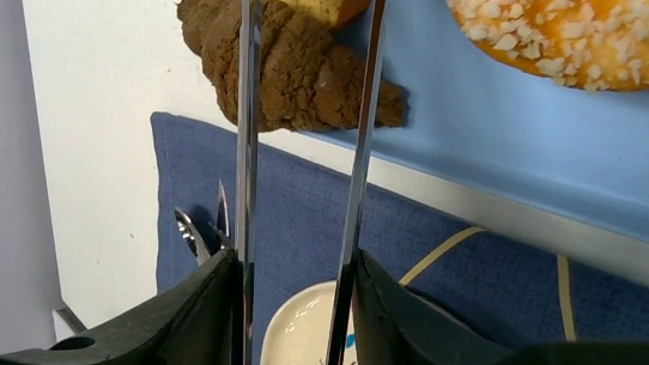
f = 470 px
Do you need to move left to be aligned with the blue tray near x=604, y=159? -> No
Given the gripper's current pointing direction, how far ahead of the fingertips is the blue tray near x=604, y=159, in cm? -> That'd be 3.7 centimetres.
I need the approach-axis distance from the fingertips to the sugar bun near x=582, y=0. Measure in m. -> About 0.010 metres along the axis.
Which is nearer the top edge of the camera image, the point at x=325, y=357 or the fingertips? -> The fingertips are nearer the top of the camera image than the point at x=325, y=357.
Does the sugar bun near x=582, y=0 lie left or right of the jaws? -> It's right for the sugar bun near x=582, y=0.
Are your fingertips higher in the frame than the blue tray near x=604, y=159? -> No.
